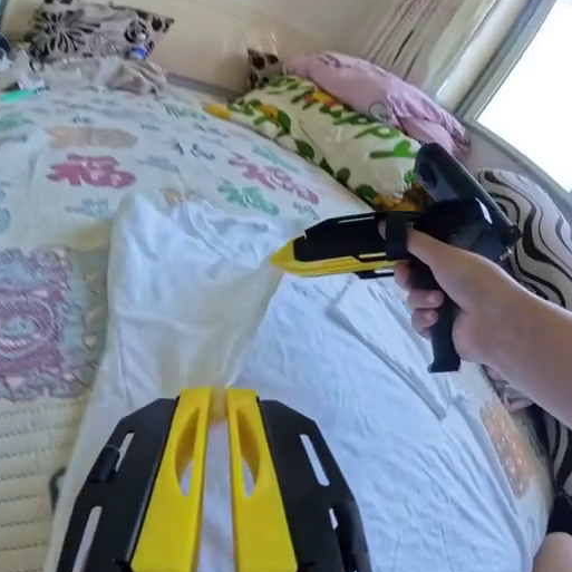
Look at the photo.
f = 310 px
Q: Please tell me the depth of the spot at pixel (366, 448) as seen from the camera. Reply in plain English.
A: Looking through the camera, the spot at pixel (366, 448) is about 32.9 cm away.
Q: Does the spot at pixel (112, 317) appear closer to the camera than the spot at pixel (435, 494) in this picture? Return a boolean.
A: True
Q: Give the depth of the spot at pixel (424, 507) relative to the camera. Reply in plain English.
A: The spot at pixel (424, 507) sits 31.0 cm from the camera.
Q: Tell me how far into the scene the spot at pixel (462, 378) sits, measured from the camera. Reply in plain English.
A: The scene depth at the spot at pixel (462, 378) is 62.5 cm.
Q: Depth to the spot at pixel (378, 145), please. Reply in plain English.
A: The spot at pixel (378, 145) is at a depth of 134.6 cm.
